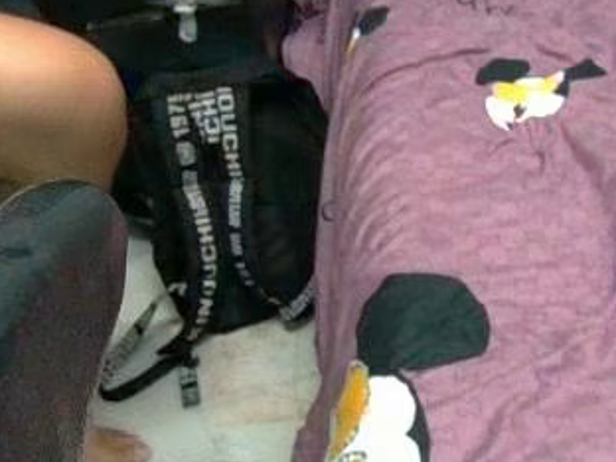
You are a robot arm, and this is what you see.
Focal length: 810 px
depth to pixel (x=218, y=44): 44 inches
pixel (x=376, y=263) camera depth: 24 inches
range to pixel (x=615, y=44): 31 inches
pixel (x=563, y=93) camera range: 29 inches
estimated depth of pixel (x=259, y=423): 40 inches
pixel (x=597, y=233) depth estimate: 23 inches
